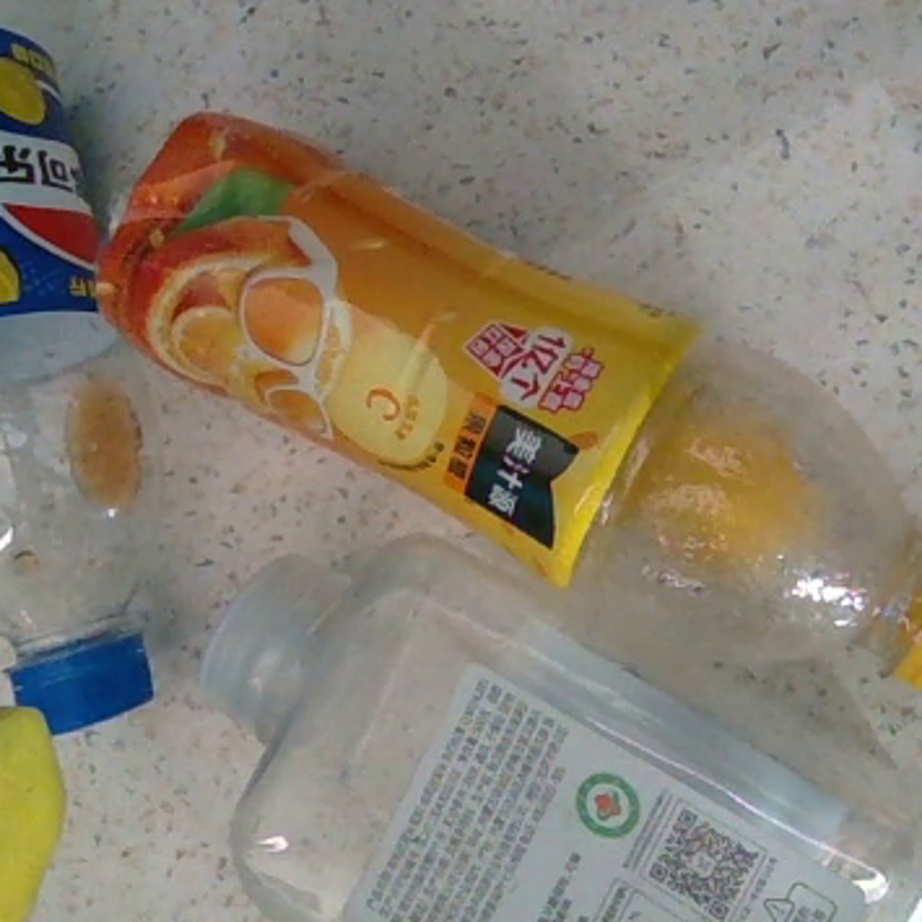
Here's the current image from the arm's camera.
1. Moving left or right — which one takes the gripper away from the orange juice bottle?
left
2. How must the orange juice bottle near [673, 473] translate in the camera frame (left/right, up/down, forward/back) to arrive where the white printed label near [546, 863] is? Give it in centimeters.
2.3 centimeters to the left, 7.6 centimeters down, 0.8 centimeters forward
